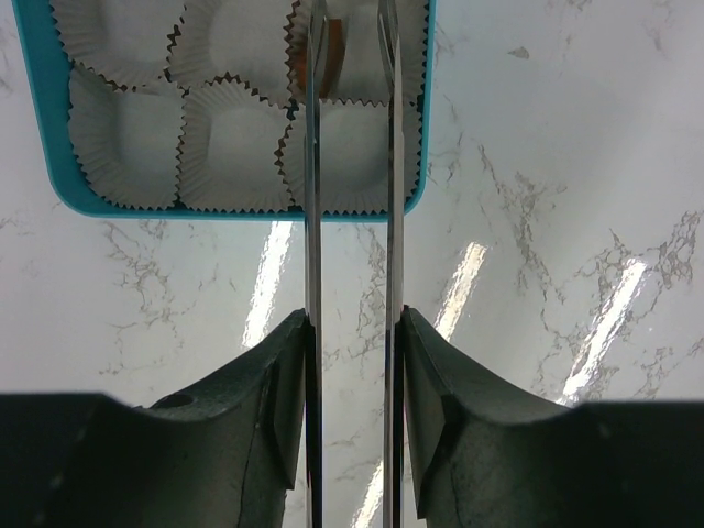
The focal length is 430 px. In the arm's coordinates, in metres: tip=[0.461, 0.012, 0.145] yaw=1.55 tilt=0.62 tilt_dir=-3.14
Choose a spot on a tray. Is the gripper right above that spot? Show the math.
Tray: at (47, 63)
Spot straight below the gripper: (359, 242)
Gap right in the image: about -0.149 m
Gap up in the image: about 0.099 m
Image right, in the arm's axes = (cos(yaw), sin(yaw)) = (cos(1.55), sin(1.55)) = (0.021, 1.000)
Image up, in the arm's axes = (-sin(yaw), cos(yaw)) = (-1.000, 0.021)
Move = gap right * image right + gap up * image up = -0.149 * (0.021, 1.000) + 0.099 * (-1.000, 0.021) = (-0.102, -0.147) m
Goal = tip + move = (0.461, 0.012) + (-0.102, -0.147) = (0.359, -0.135) m
Distance to move = sqrt((-0.102)^2 + (-0.147)^2) = 0.179 m
Lined up (within 0.02 m)? 0.179 >= 0.02, so no
